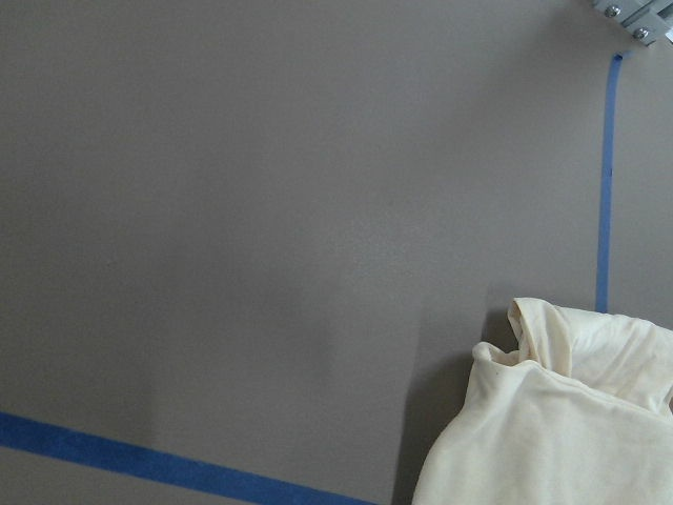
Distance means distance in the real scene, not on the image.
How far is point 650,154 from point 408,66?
21.0 cm

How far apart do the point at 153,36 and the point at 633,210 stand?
31.5cm

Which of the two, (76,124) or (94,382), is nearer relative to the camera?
(94,382)

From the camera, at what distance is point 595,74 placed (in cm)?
35.5

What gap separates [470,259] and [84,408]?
192 millimetres

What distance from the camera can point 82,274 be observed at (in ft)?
0.598

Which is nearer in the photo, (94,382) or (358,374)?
(94,382)

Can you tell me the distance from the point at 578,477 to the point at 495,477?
50mm

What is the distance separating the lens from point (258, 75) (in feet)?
0.773

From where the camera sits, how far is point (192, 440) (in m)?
0.183

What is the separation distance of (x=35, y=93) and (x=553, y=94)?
0.987 ft

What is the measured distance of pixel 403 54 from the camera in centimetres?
27.9

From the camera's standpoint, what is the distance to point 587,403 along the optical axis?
0.794ft

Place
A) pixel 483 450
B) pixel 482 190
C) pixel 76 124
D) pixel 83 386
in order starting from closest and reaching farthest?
pixel 83 386 < pixel 76 124 < pixel 483 450 < pixel 482 190

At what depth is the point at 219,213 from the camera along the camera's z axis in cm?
21.1

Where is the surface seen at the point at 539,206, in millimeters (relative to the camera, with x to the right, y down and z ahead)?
(123, -29, 296)

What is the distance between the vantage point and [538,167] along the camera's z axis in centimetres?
30.4

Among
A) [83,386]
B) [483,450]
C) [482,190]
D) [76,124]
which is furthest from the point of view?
[482,190]

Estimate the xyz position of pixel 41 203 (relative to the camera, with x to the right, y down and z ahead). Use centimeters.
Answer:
(-11.0, -1.9, 18.2)

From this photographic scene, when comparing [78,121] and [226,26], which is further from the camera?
[226,26]

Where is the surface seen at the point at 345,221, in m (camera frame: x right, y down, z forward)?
(0.004, -0.016, 0.236)

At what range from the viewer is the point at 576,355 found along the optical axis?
252 millimetres

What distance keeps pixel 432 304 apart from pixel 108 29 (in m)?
0.194
